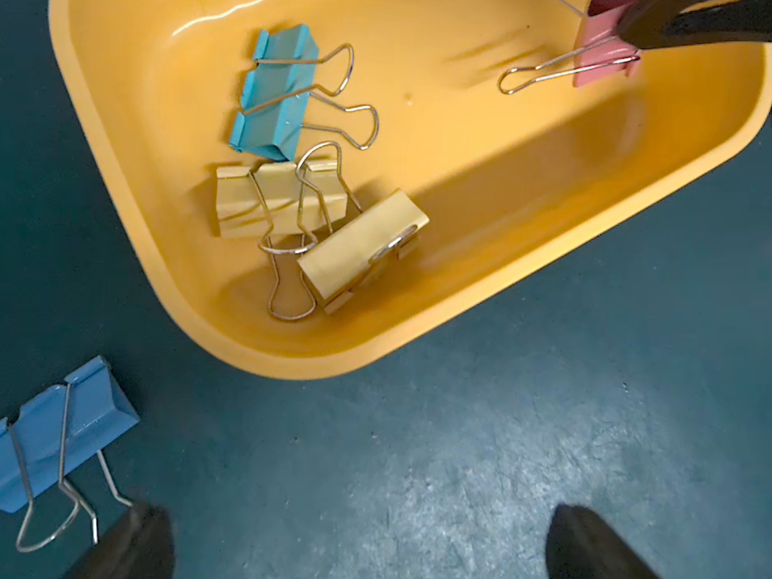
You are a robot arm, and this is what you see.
Suppose the photo is turned upside down. Does the teal clip near 274,93 end up nearer the bottom than the blue clip near 51,444?
(1) no
(2) yes
2
Bucketing x into two bins where bin 0 is the left half, which does the blue clip near 51,444 fall in, column 0 or column 1?
(1) column 1
(2) column 0
2
The teal clip near 274,93 is not as close as the blue clip near 51,444 to which side edge of the photo, right or left?
(1) left
(2) right
1
In top-left-origin pixel coordinates, is the y of the teal clip near 274,93 minus the y of the blue clip near 51,444 negative or positive?
(1) positive
(2) negative
2
